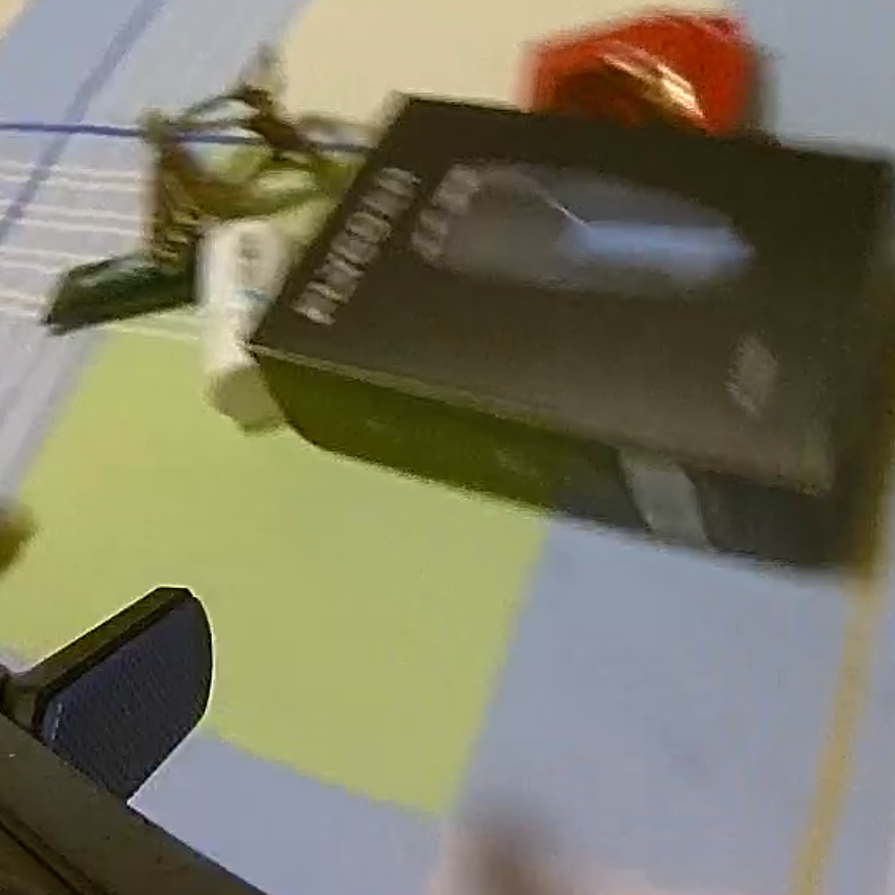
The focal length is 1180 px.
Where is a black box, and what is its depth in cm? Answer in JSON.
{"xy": [643, 328], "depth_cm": 22.3}
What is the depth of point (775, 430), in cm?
20.4
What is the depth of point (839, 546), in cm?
23.2
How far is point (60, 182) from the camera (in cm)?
36.1
